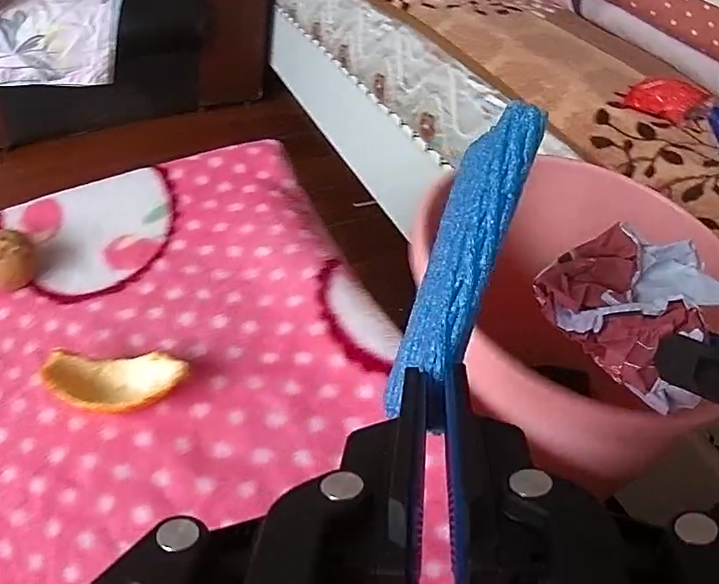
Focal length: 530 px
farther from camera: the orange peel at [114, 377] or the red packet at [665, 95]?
red packet
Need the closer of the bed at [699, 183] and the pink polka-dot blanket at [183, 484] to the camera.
pink polka-dot blanket
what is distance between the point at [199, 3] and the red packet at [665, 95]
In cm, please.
110.1
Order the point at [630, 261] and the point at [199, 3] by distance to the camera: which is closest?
point at [630, 261]
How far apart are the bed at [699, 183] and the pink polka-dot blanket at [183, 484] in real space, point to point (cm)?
47.5
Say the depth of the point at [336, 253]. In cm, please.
30.0
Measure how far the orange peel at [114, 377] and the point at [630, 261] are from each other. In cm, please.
23.5
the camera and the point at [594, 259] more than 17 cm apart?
yes
